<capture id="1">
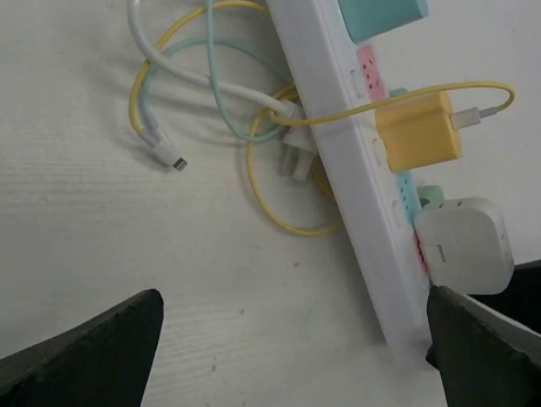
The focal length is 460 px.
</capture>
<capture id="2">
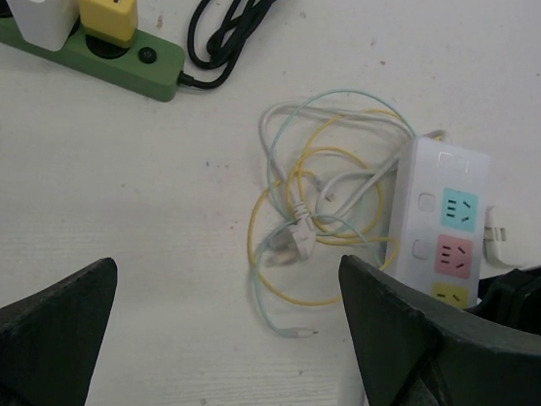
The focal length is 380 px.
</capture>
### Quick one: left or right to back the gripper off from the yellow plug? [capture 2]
Right

